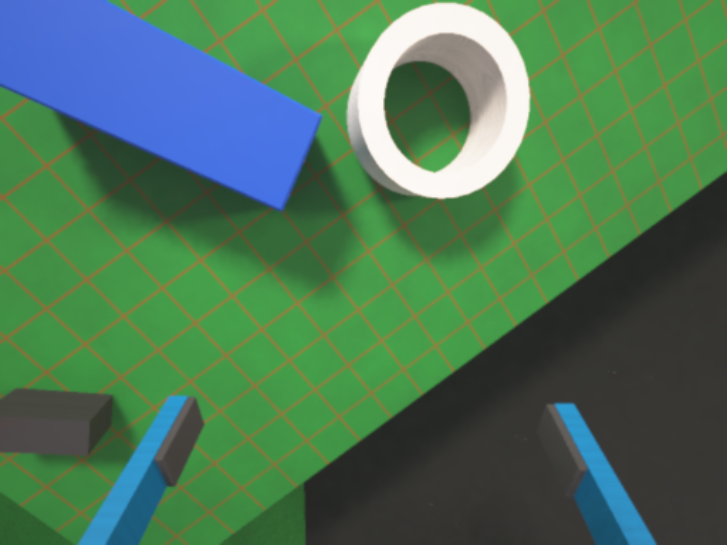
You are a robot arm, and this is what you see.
estimated depth of the block at 155,94 (centimetres)	16.9
depth at the spot at 572,352 (centimetres)	56.2
sensor-to-spot at 291,111 distance (centimetres)	18.1
the spot at 609,199 depth (centimetres)	29.9
the spot at 60,84/the spot at 403,139 closer to camera	spot at 60,84
viewer distance to the spot at 323,356 (centimetres)	28.6
